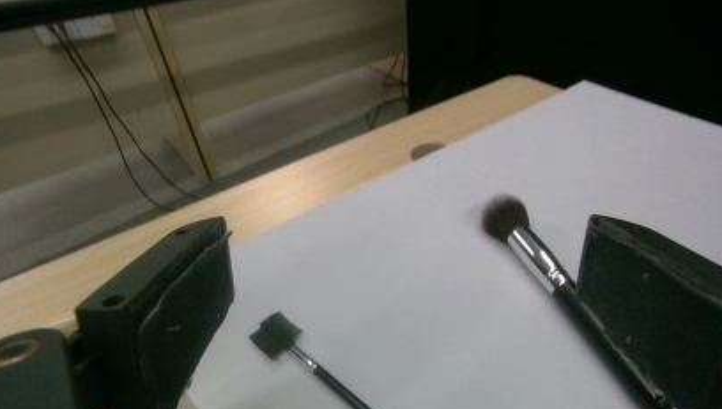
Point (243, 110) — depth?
It's 154.3cm away.
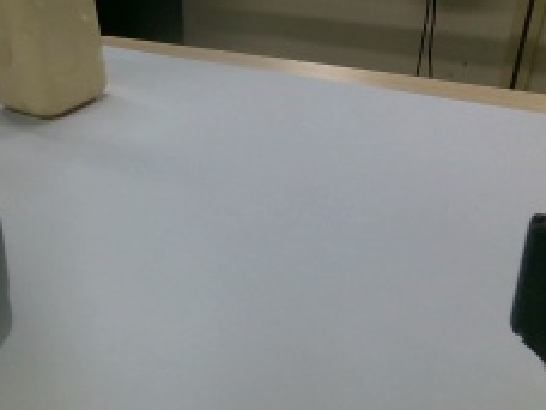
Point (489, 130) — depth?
It's 38.2cm away.
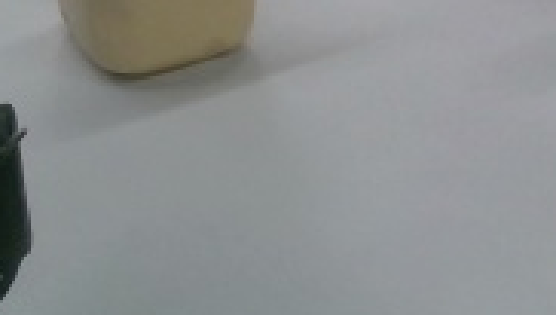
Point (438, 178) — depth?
It's 26.2cm away.
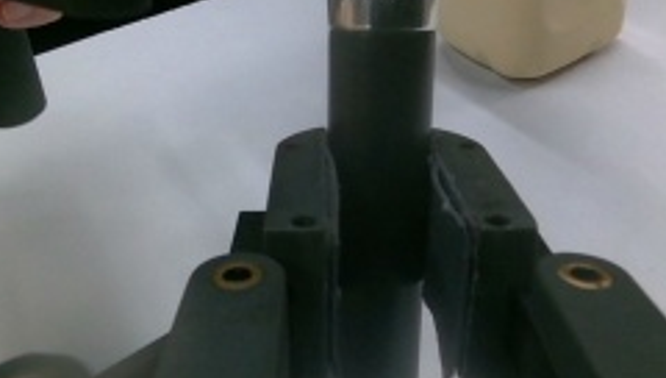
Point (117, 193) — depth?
It's 29.9cm away.
